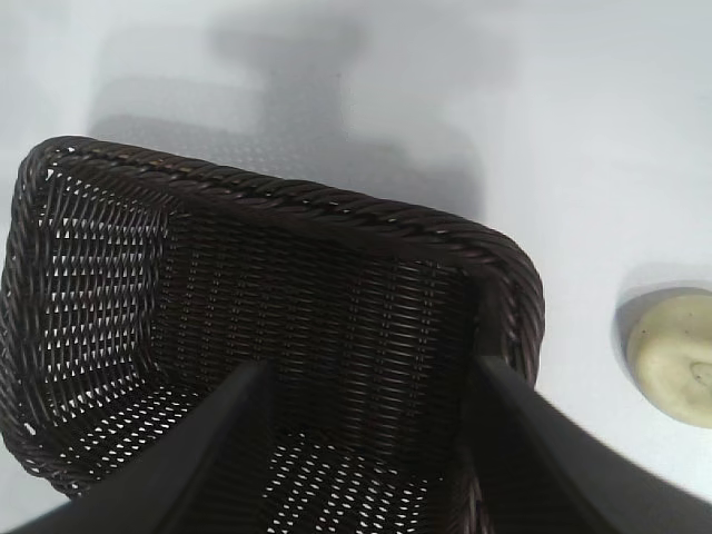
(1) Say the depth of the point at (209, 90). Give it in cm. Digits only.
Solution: 38.3
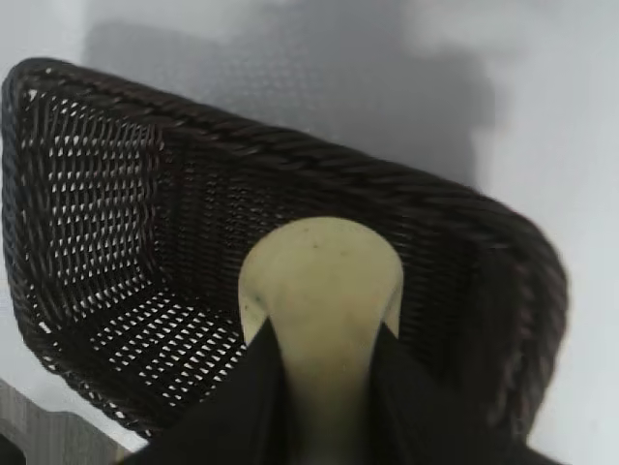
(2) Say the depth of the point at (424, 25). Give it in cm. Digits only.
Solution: 25.8
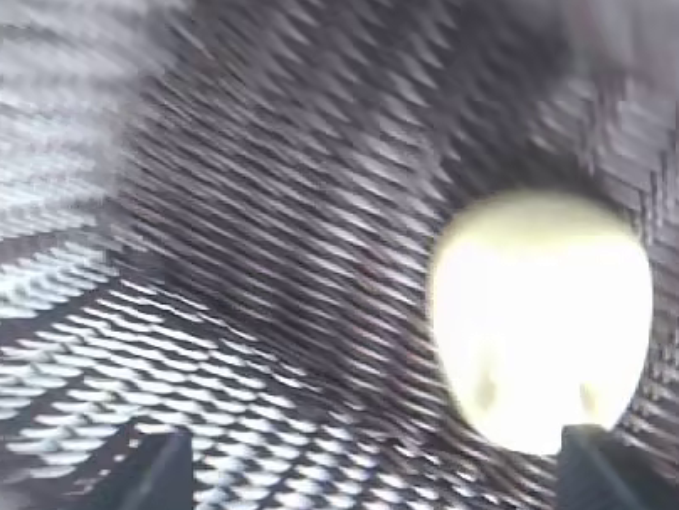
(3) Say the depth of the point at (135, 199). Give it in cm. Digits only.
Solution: 24.7
